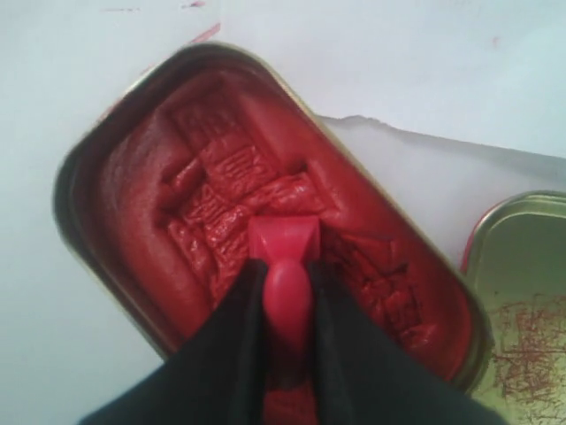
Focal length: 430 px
is the red stamp located at 286,241 closer than 8 cm to the camera
[A] No [B] Yes
Answer: [A]
So how far is the surface at 56,112 from the open ink tin located at 133,176?
[A] 7.4 cm [B] 3.9 cm
Answer: [A]
Ranking the lid located at 522,292 and the open ink tin located at 133,176 by distance from the camera, which comes out farther?
[A] the open ink tin [B] the lid
Answer: [B]
Checking: how far is the surface at 410,384 from my camera right now?
[A] 6.5 cm [B] 31.1 cm [C] 14.2 cm
Answer: [A]
13 cm: is the white paper located at 444,96 farther than that from the camera?
[A] Yes [B] No
Answer: [A]
What distance separates the surface at 416,388 from the red stamp located at 286,241?
[A] 4.7 cm [B] 7.1 cm
Answer: [A]
